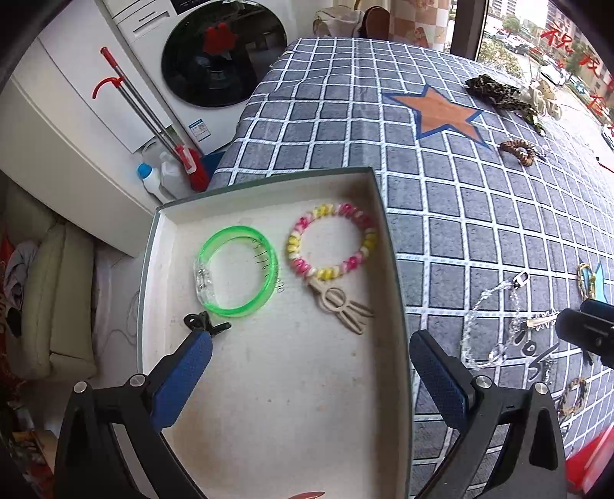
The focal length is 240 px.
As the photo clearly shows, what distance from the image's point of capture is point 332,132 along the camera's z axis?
245 millimetres

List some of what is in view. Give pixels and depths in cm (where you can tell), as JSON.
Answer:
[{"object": "green bangle", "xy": [238, 270]}, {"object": "pink-and-yellow coil bracelet", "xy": [331, 245]}, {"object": "washing machine", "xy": [215, 50]}, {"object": "white tray", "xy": [268, 402], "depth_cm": 15.9}, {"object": "small black clip", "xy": [205, 324]}]

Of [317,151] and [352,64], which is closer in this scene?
[317,151]

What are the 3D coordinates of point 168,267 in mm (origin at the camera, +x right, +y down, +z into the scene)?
(-145, 5, 213)

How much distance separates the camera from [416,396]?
0.486 feet

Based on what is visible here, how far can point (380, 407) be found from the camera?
0.147 metres

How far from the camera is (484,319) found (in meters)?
0.157

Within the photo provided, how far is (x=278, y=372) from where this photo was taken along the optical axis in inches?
6.53

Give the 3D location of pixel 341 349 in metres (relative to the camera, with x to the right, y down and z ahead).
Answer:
(0.023, 0.064, 0.165)

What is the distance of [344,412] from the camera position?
0.149 meters

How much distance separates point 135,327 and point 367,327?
3.494 feet

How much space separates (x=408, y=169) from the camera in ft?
0.698

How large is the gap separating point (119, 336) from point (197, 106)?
3.574 feet

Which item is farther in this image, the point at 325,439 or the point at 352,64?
the point at 352,64

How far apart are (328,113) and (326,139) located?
1.96 inches

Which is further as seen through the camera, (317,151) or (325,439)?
(317,151)

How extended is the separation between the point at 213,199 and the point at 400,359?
20.3 centimetres

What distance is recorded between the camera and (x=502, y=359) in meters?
0.141
